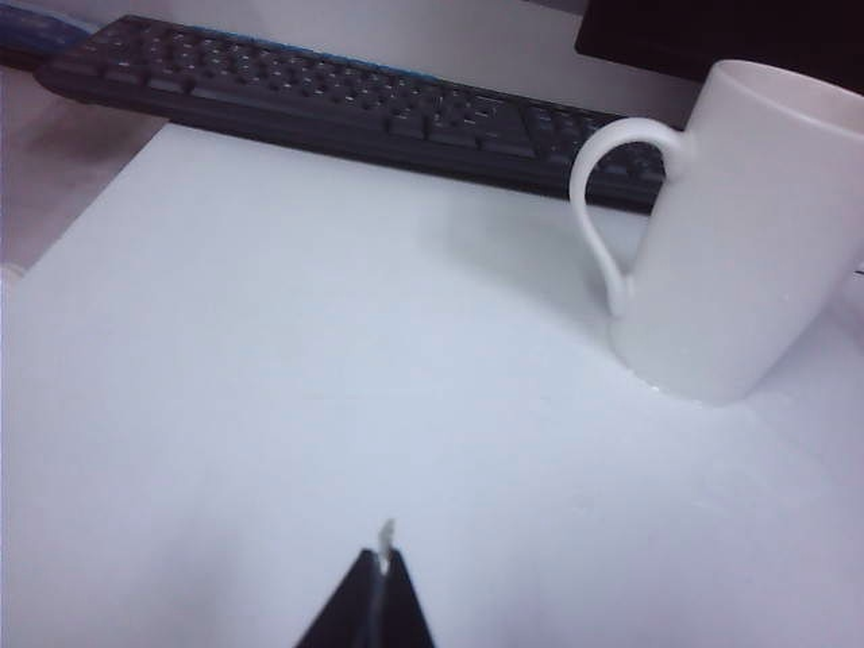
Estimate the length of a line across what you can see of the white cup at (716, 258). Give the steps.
True size ≈ 13.8 cm
Edges: (716, 64), (716, 402)
Size in the image = 402 − 64 = 338 px
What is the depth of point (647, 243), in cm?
26.0
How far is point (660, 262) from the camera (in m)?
0.252
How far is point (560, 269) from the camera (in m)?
0.333
